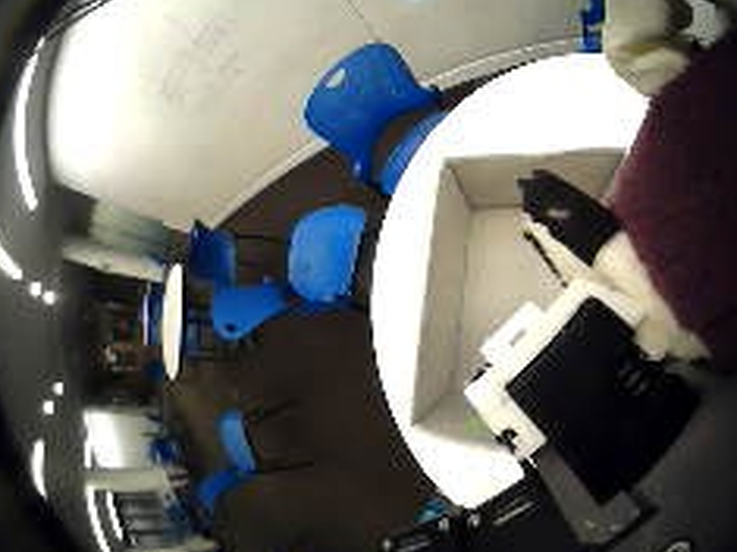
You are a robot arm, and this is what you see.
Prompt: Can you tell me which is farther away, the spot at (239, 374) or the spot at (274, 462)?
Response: The spot at (239, 374)

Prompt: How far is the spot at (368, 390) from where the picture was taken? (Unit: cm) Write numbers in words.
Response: One hundred forty-two centimetres

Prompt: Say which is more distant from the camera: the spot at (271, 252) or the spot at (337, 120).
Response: The spot at (271, 252)

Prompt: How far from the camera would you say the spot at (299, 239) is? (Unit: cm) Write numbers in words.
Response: One hundred twenty-five centimetres

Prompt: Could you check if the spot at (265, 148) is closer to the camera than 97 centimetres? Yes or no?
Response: No

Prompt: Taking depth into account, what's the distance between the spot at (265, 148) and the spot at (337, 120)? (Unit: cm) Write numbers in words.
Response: One hundred eighty-five centimetres

